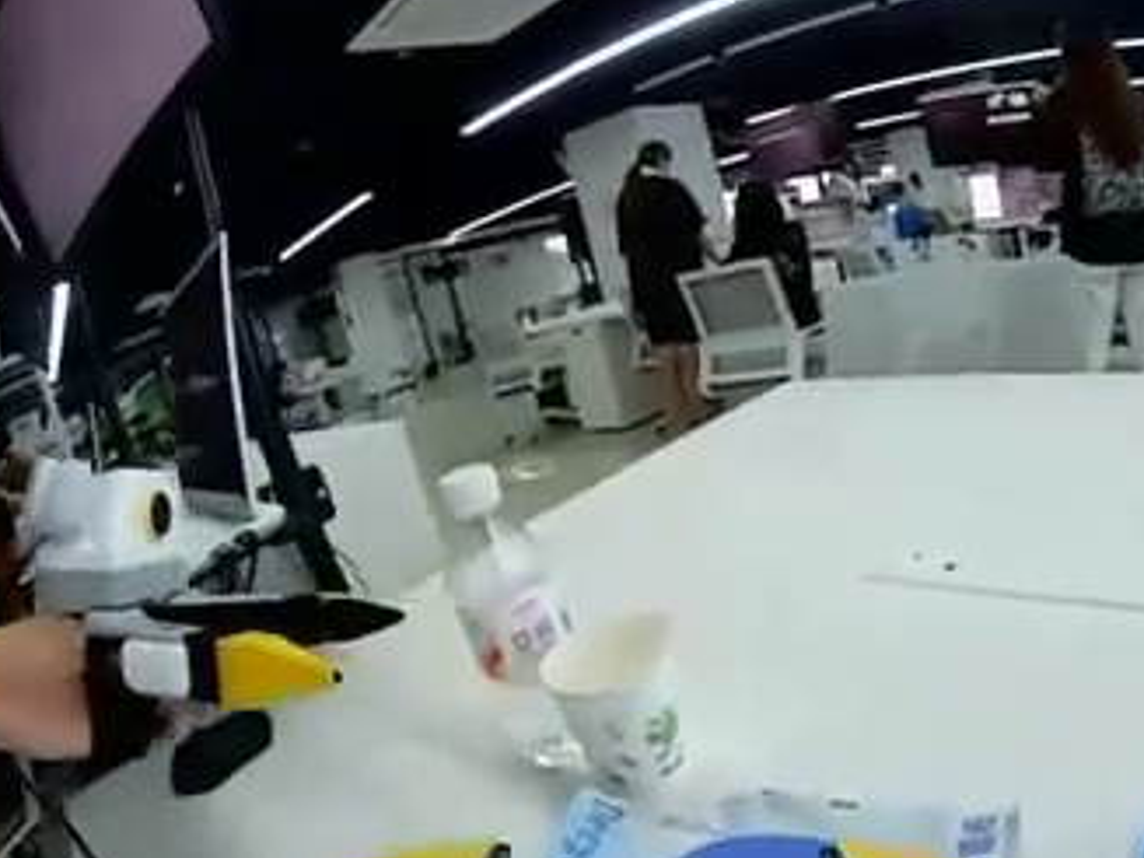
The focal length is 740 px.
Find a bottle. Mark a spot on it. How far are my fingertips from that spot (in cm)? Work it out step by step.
Where the fingertips would meet: at (717, 827), depth ≈ 12.8 cm
Bottle: at (502, 586), depth ≈ 38.1 cm
Ahead = object depth − fingertip depth = 38.1 − 12.8 = 25.3 cm
Right of the fingertips ≈ -9.2 cm
Down from the fingertips ≈ -2.4 cm
Straight-line distance = √(ahead² + right² + down²) = √(25.3² + (-9.2)² + (-2.4)²) = 27.0 cm
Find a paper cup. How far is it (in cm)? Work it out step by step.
Pixel: (610, 681)
Edges: (603, 626), (622, 790)
Apparent size = √((622 − 603)² + (790 − 626)²) = 165 px
True size ≈ 8.7 cm
Depth = focal length × true size ÷ apparent size = 740 × 8.7 ÷ 165 = 39.0 cm
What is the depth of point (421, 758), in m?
0.456
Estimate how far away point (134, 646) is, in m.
0.243
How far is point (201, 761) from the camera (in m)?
0.469
